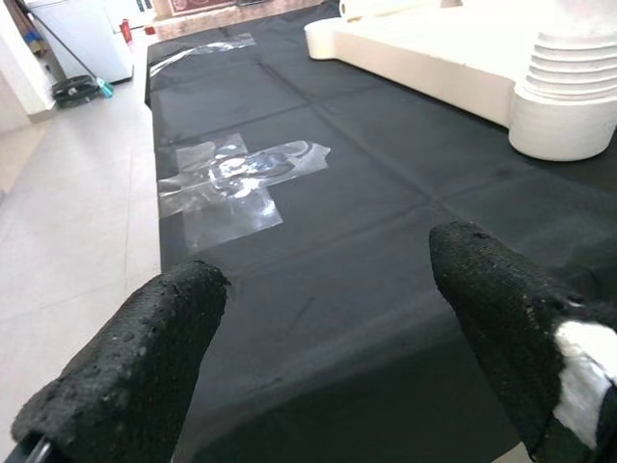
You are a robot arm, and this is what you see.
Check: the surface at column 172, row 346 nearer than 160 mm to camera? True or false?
true
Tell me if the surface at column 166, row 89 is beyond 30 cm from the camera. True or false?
true
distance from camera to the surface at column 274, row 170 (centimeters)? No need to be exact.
30 cm
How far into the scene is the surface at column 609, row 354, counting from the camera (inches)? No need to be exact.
2 in
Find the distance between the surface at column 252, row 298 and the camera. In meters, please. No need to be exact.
0.21 m
